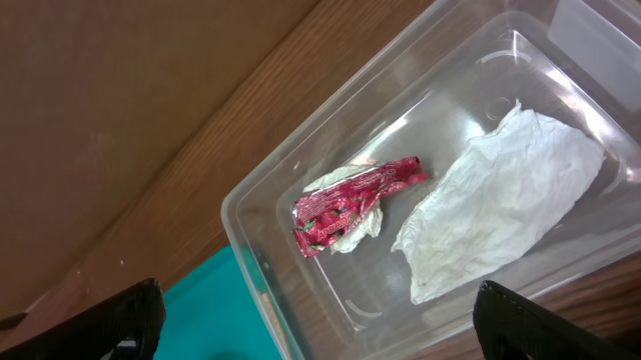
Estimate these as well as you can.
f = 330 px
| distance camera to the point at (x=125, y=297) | 0.078 metres |
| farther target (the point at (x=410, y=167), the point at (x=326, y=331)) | the point at (x=326, y=331) |
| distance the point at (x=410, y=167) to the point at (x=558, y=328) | 0.237 metres |
